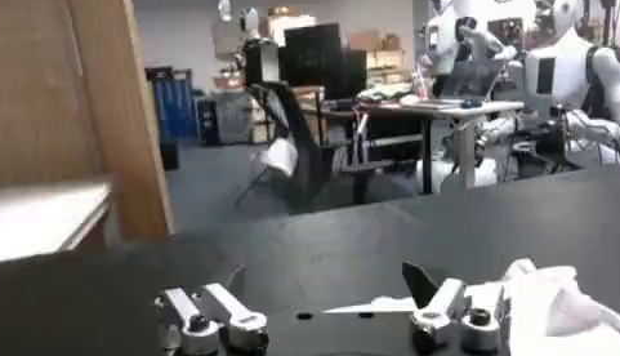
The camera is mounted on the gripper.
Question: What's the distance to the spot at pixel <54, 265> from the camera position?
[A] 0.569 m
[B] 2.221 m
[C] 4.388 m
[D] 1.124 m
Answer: A

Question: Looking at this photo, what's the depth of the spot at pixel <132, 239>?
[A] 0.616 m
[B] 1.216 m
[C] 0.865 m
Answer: B

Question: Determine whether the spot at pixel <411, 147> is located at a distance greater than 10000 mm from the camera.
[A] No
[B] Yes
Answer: A

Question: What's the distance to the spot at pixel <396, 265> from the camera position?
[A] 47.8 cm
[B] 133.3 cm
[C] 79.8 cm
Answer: A

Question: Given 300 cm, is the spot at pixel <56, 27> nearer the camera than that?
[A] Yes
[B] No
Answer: A

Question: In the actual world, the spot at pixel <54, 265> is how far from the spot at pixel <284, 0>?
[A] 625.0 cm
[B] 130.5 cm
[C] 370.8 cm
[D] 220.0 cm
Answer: A

